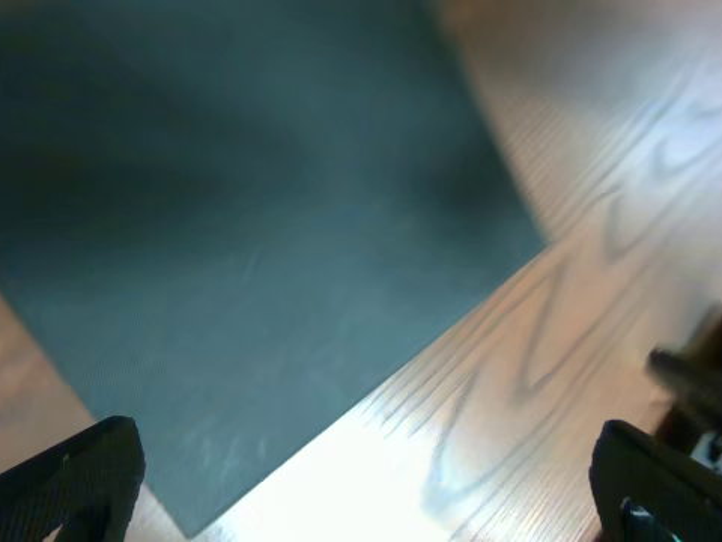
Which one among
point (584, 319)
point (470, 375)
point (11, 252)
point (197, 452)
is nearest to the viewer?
point (11, 252)

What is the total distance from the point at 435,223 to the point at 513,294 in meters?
0.158

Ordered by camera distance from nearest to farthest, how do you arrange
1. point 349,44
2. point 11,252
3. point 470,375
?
point 11,252 < point 349,44 < point 470,375

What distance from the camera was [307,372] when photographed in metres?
0.194

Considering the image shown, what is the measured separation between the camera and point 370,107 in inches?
7.96

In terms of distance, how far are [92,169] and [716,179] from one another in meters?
0.523

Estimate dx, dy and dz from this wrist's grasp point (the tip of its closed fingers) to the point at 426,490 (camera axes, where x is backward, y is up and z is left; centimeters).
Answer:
(-22.8, -11.2, -4.4)

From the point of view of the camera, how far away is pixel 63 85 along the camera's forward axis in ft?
0.512

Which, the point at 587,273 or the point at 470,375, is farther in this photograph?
the point at 587,273

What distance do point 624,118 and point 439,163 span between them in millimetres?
268

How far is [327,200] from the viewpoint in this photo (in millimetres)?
195

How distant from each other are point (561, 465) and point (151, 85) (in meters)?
0.380

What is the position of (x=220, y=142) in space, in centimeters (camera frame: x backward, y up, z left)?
(-17.6, 4.6, 5.1)

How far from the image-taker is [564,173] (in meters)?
0.371

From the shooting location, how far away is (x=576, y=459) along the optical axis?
0.385m

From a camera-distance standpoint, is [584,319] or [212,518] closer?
[212,518]

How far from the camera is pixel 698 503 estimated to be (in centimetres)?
6.5

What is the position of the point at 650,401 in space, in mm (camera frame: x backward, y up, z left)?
(-424, -114, -254)

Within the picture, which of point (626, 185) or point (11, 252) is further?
point (626, 185)

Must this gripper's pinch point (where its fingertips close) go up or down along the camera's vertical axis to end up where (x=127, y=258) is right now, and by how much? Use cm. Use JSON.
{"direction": "up", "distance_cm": 3.8}

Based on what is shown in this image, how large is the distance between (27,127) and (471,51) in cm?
27.2

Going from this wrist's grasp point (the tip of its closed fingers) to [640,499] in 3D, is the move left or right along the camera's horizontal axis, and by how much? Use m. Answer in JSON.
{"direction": "right", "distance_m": 0.046}

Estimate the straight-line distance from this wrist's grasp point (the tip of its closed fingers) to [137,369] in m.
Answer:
0.105

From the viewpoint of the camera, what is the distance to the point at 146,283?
16.7 centimetres

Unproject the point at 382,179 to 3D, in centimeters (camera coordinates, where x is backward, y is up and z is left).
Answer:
(-20.6, 3.8, -0.9)

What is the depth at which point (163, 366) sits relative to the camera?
0.170 metres
